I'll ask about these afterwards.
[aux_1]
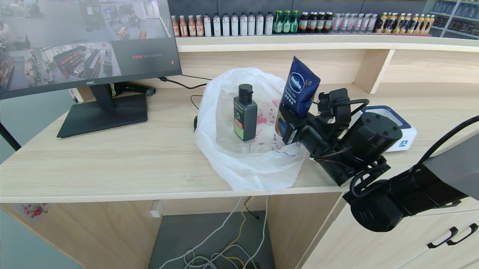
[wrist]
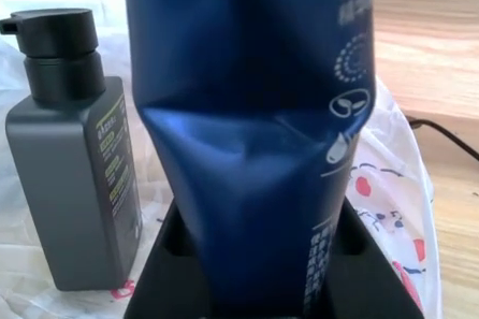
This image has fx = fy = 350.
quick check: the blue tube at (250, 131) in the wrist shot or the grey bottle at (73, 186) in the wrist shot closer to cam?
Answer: blue tube
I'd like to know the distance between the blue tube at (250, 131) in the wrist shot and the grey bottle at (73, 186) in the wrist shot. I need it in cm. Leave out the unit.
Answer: 11.7
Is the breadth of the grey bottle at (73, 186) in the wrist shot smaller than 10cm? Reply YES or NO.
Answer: YES
